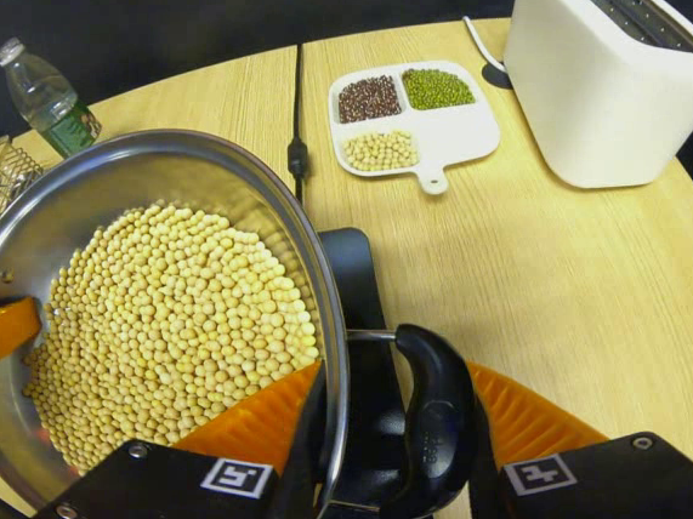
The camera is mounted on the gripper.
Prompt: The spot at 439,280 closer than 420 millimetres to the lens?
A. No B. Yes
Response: B. Yes

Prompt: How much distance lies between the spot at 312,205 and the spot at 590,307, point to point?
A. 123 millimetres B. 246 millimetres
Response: B. 246 millimetres

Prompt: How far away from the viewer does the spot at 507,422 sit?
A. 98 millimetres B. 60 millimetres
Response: A. 98 millimetres

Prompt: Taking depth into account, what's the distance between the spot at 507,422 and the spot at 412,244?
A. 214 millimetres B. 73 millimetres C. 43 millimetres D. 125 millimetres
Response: A. 214 millimetres

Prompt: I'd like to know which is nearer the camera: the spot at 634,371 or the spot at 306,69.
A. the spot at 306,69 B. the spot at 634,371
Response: B. the spot at 634,371

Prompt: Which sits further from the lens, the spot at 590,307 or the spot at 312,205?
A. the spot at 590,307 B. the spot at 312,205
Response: B. the spot at 312,205

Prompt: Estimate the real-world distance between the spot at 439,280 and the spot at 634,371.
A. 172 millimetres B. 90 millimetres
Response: A. 172 millimetres

